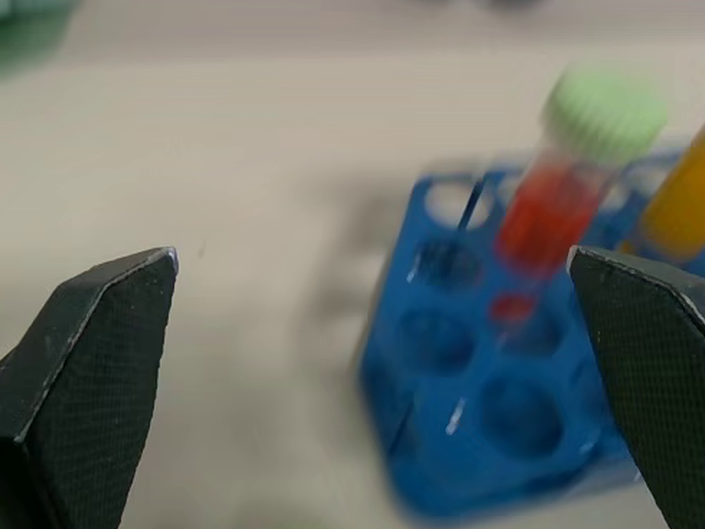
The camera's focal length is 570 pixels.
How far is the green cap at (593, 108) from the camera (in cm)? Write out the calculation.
Actual span ≈ 3.5 cm
Opposite edges: (556, 87), (652, 143)
Apparent span = sqrt((652 - 556)^2 + (143 - 87)^2) = 111 px
Depth = focal length * actual span / apparent span = 570 * 3.5 / 111 = 18.0 cm
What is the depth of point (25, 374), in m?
0.062
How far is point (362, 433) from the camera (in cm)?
22.3
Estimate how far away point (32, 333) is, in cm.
6.8
